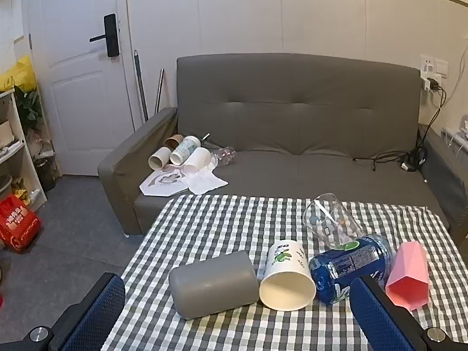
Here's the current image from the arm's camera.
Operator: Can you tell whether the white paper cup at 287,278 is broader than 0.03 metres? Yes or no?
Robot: yes
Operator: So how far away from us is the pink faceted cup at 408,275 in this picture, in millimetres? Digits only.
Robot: 287
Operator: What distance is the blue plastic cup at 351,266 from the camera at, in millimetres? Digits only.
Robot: 315
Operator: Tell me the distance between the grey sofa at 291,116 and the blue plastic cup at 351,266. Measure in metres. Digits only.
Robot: 0.965
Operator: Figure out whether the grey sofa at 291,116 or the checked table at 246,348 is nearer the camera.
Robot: checked table
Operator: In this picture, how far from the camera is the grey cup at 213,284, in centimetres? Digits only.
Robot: 30.8
